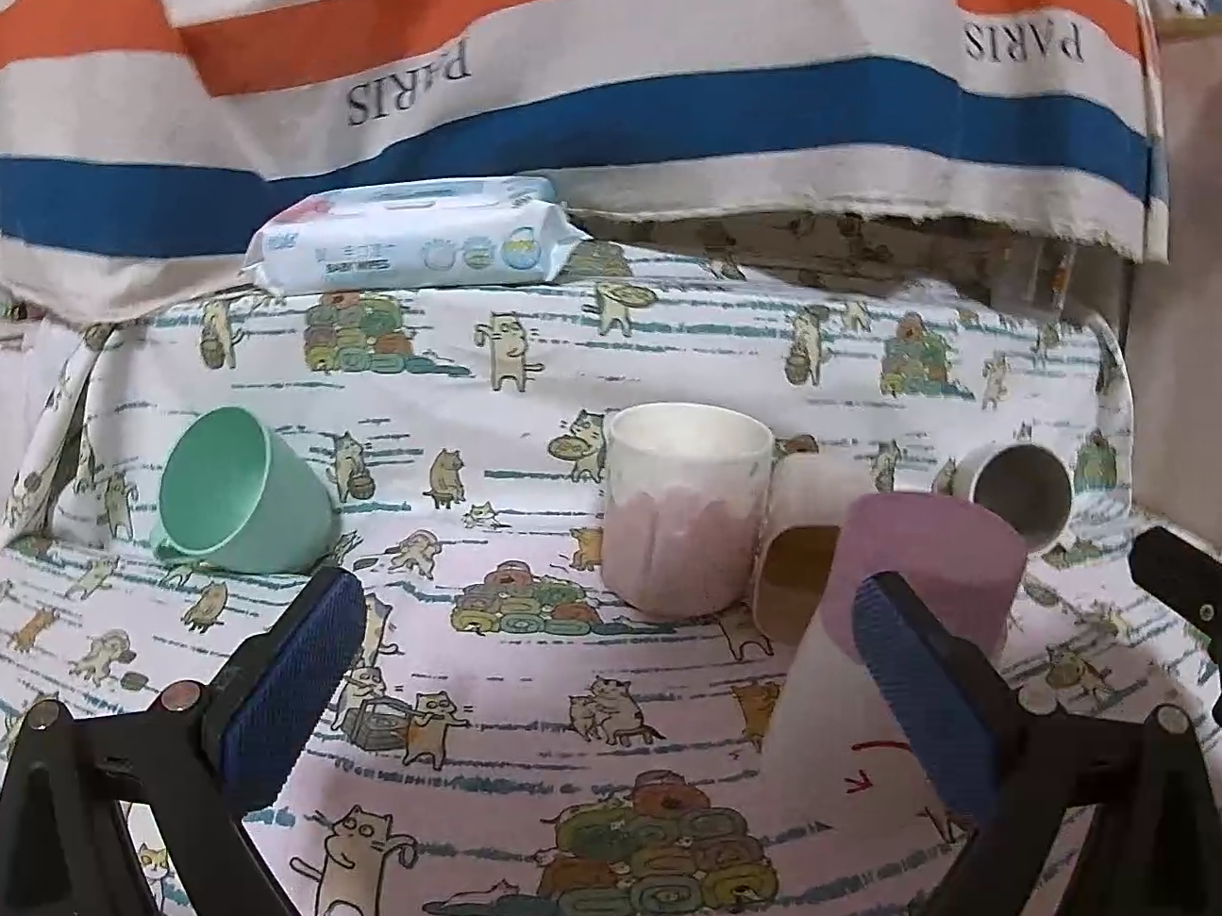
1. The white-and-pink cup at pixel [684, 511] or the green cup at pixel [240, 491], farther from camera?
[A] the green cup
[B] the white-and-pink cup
[A]
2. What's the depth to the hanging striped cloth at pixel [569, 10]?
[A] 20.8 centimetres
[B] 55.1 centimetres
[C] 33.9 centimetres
[C]
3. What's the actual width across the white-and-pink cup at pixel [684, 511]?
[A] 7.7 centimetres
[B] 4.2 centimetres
[A]
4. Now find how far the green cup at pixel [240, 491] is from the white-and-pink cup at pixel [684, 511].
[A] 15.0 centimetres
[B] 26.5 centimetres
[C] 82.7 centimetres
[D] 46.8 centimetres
[B]
